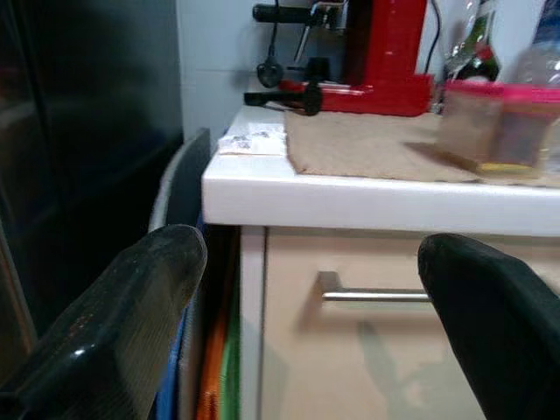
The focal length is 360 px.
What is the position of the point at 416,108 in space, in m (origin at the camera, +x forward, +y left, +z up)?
(0.566, -0.213, 0.161)

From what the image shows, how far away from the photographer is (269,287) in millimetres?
295

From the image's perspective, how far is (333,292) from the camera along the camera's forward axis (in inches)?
10.70

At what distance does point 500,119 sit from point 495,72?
0.487 meters

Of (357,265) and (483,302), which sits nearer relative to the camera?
(483,302)

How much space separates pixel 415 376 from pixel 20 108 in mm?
399

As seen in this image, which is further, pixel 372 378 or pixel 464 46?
pixel 464 46

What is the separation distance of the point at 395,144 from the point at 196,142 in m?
0.382

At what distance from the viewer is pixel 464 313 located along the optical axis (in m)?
0.081

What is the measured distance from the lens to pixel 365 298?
27.2cm

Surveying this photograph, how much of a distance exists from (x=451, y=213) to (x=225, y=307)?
0.224 meters

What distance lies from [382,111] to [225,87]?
35.0cm

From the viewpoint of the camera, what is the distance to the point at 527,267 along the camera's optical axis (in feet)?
0.236

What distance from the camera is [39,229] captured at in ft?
0.855

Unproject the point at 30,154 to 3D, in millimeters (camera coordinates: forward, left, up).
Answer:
(251, 180, 39)

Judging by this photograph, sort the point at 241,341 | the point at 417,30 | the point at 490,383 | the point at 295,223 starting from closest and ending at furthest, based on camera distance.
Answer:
the point at 490,383
the point at 295,223
the point at 241,341
the point at 417,30

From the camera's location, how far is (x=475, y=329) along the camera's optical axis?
0.251ft

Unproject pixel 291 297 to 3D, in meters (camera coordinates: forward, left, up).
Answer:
(0.300, -0.007, -0.074)

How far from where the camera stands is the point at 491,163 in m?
0.277

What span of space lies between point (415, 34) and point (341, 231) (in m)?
0.419

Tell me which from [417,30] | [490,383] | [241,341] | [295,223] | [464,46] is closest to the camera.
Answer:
[490,383]

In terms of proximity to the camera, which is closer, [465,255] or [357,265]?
[465,255]

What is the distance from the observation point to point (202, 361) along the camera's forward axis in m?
0.315
